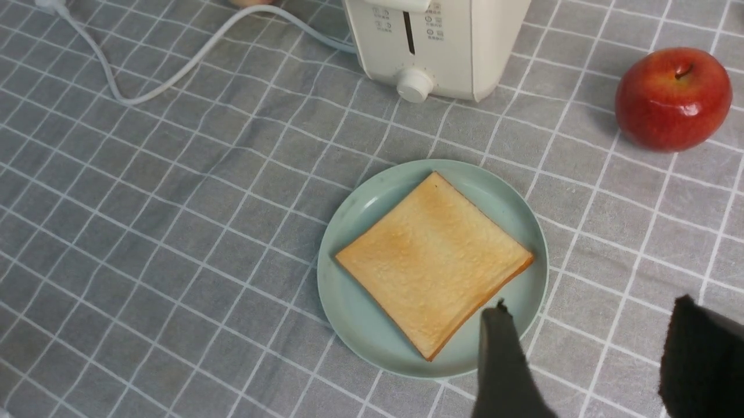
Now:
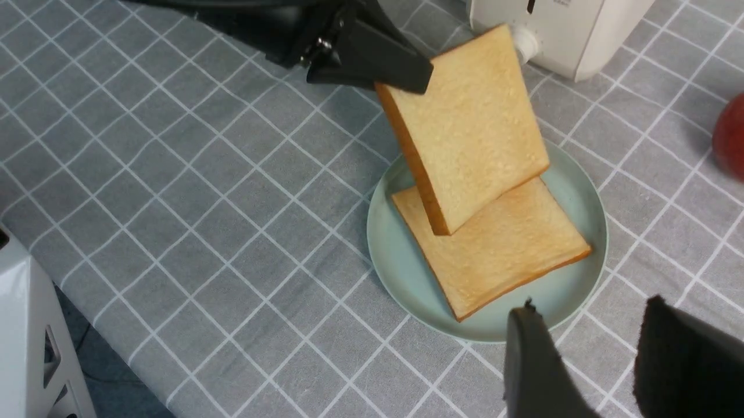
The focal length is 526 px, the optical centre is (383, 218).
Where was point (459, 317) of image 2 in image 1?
[428, 357]
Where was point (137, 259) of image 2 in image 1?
[110, 387]
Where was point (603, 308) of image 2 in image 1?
[561, 308]
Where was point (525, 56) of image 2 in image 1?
[423, 92]
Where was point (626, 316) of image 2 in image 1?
[585, 309]
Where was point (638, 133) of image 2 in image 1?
[549, 132]
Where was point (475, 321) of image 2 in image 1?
[445, 356]
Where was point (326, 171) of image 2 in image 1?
[270, 249]
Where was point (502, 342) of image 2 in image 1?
[476, 368]
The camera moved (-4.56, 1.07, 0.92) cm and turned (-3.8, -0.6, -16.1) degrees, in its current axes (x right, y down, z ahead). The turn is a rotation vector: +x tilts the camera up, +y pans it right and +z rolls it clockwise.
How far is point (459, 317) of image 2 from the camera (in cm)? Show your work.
Same point in image 1: (428, 357)
Lens distortion: small
Without the rotation = (428, 357) rotated by (3.8, 0.6, 16.1) degrees = (398, 328)
Parallax in x = 398 - 459 = -61 px
Pixels from centre = 398 - 383 = 15 px
Depth = (focal length · move right - pixels from centre · move ahead) / parallax = (526 · (-4.56) - 15 · 0.92) / (-61) = (-2398.56 - 13.8) / (-61) = -2412.36 / (-61) = 39.5 cm
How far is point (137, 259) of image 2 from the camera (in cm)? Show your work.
Same point in image 1: (110, 387)
Lens distortion: small
Without the rotation = (110, 387) rotated by (3.8, 0.6, 16.1) degrees = (90, 270)
Parallax in x = 90 - 137 = -47 px
Pixels from centre = 90 - 383 = -293 px
Depth = (focal length · move right - pixels from centre · move ahead) / parallax = (526 · (-4.56) - (-293) · 0.92) / (-47) = (-2398.56 - (-269.56)) / (-47) = -2129 / (-47) = 45.3 cm
